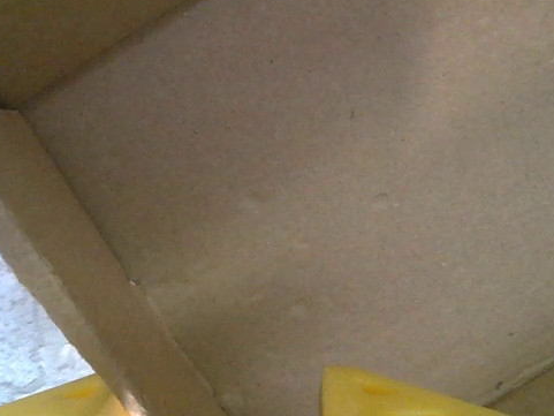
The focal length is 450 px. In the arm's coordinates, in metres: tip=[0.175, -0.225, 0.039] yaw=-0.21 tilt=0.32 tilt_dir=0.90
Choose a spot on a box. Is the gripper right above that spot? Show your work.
Box: pixel (259, 165)
Spot straight below the gripper: (209, 342)
Gap right in the image ≈ 0.012 m
Gap up in the image ≈ 0.045 m
Image right, in the arm's axes = (cos(yaw), sin(yaw)) = (cos(-0.21), sin(-0.21)) = (0.978, -0.208)
Image up, in the arm's axes = (-sin(yaw), cos(yaw)) = (0.208, 0.978)
Move = gap right × image right + gap up × image up = 0.012 × (0.978, -0.208) + 0.045 × (0.208, 0.978) = (0.021, 0.042) m
Goal = tip + move = (0.175, -0.225) + (0.021, 0.042) = (0.196, -0.183) m
Length of the move = √(0.021² + 0.042²) = 0.047 m
Lined up (within 0.02 m)? 0.047 ≥ 0.02, so no
